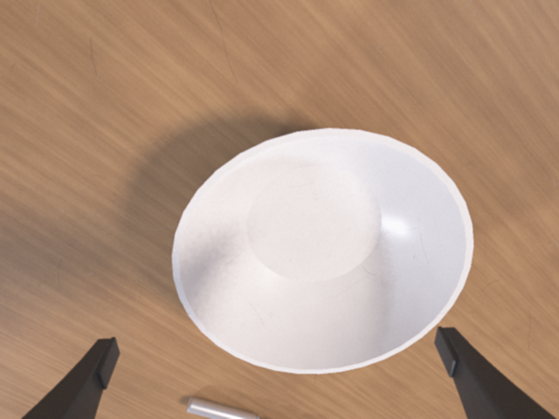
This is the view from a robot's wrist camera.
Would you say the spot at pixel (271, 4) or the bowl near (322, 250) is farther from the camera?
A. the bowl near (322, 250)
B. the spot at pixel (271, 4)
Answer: A. the bowl near (322, 250)
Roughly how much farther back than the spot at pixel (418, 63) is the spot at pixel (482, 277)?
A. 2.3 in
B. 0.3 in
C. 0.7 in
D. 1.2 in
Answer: A. 2.3 in
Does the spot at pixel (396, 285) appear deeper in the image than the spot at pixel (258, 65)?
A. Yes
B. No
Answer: A. Yes
